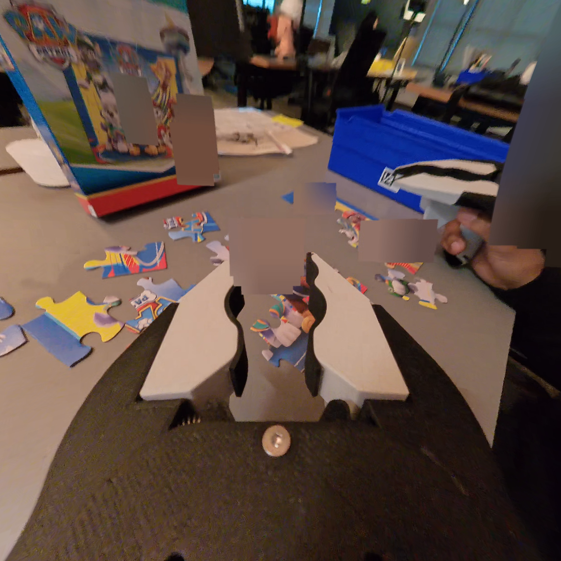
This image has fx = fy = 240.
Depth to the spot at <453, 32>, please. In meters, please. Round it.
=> Maybe 4.74 meters.
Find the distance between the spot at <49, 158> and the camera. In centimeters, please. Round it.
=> Close to 35 centimeters.
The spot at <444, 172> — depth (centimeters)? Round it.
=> It's about 26 centimeters away.
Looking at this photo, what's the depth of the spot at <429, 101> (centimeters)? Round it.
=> The camera is 145 centimeters from the spot at <429, 101>.
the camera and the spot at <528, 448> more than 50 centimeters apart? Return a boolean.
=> False
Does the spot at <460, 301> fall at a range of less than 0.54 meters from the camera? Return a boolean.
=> True
